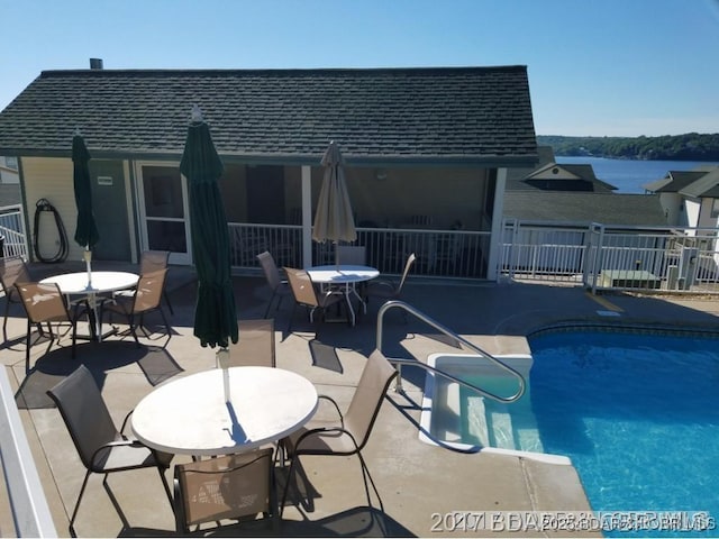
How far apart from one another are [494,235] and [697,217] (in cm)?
2760

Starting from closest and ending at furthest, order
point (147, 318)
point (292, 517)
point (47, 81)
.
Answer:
point (292, 517)
point (147, 318)
point (47, 81)

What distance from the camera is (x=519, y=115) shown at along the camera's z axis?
32.0 feet

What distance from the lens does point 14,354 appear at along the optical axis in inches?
237

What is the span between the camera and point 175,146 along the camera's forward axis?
389 inches

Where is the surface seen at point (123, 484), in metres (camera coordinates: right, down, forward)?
(-1.70, 1.54, 3.60)

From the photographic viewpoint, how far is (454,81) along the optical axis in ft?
35.8

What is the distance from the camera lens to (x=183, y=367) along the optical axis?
18.6ft

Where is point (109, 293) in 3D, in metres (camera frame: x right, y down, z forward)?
(-3.72, 0.36, 7.46)

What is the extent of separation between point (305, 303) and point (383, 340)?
1173mm

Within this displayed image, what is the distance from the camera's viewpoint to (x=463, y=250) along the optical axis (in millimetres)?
10602

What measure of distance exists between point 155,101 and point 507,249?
833 centimetres

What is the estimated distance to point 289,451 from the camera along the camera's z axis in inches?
133

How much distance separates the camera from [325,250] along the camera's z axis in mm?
10320

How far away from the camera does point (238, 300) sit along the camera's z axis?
833 centimetres

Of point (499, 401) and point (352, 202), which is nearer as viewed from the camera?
point (499, 401)

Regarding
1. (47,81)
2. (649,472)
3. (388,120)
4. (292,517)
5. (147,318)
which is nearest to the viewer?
(292,517)

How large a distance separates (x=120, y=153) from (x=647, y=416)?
9.75 metres

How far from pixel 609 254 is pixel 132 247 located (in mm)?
9593

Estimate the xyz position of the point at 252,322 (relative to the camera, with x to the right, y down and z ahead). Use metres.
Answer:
(-0.99, 0.49, 4.61)

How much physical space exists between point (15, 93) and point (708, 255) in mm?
15583

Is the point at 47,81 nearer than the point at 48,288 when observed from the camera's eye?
No
